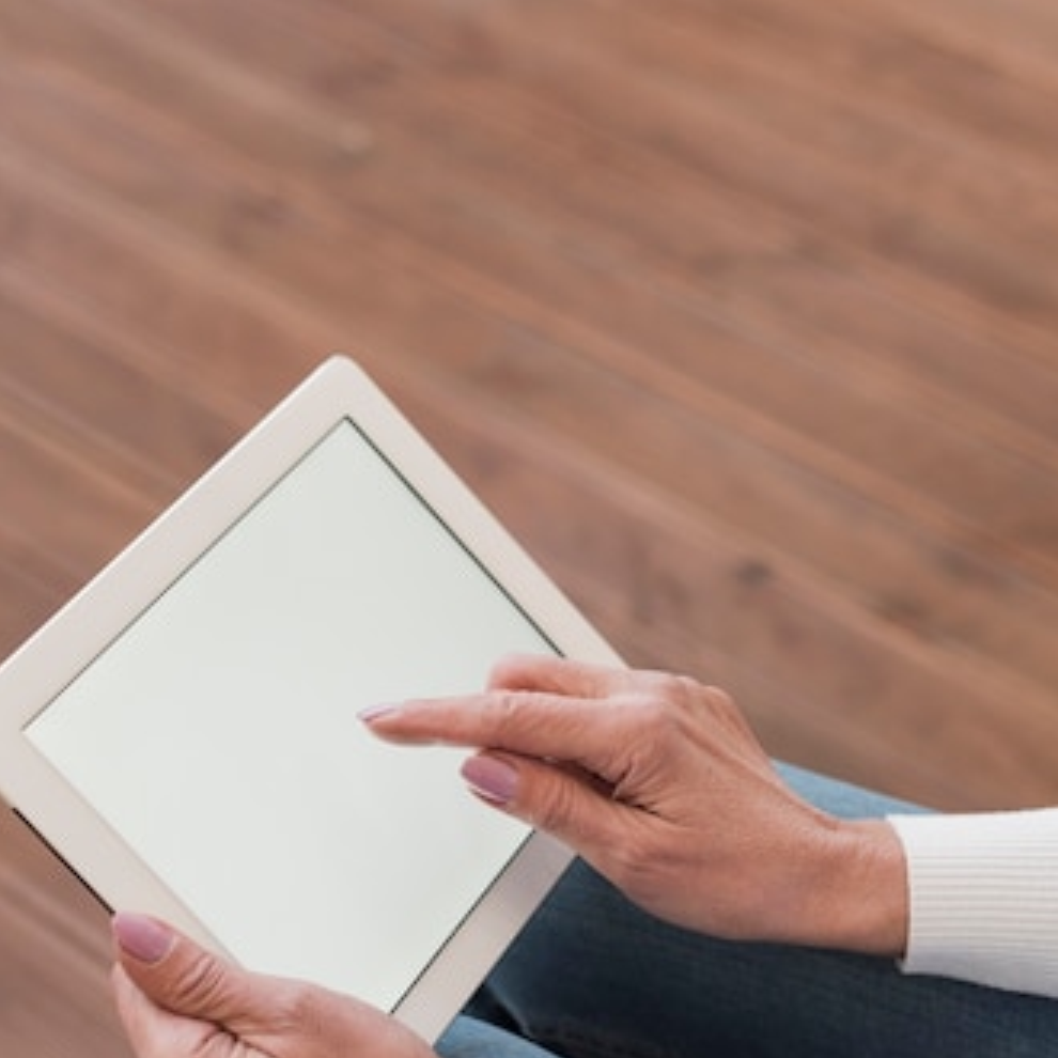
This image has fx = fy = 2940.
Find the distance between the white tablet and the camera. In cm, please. About 98.9 cm
